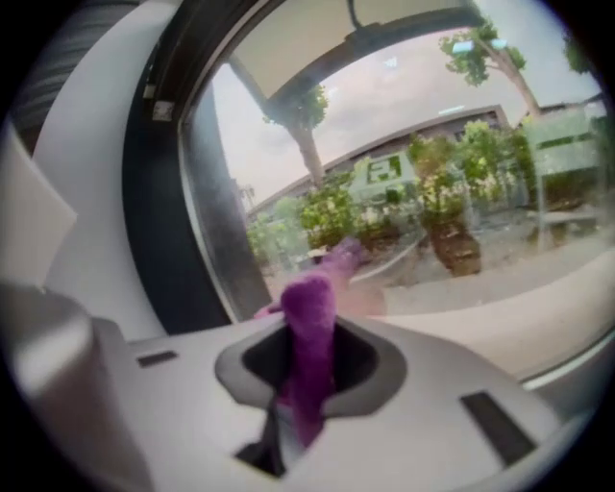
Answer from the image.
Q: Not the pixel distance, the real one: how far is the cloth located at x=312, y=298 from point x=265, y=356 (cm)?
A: Roughly 4.2cm.
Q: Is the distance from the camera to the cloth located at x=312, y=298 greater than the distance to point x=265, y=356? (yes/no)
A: Yes.
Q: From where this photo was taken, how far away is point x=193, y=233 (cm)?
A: Roughly 23.4cm.
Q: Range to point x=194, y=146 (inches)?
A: Roughly 8.9in.
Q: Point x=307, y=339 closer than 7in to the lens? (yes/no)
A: Yes.
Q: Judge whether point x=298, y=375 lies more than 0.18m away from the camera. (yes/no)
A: No.
